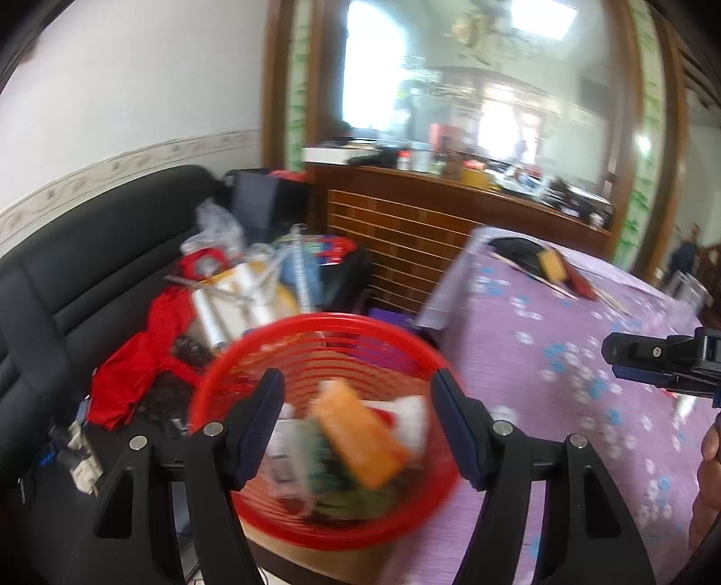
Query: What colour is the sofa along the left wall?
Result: Black
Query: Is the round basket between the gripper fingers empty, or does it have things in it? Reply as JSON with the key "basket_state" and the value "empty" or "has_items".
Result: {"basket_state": "has_items"}
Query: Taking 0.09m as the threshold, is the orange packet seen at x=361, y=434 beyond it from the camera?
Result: Yes.
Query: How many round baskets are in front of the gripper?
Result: Just one
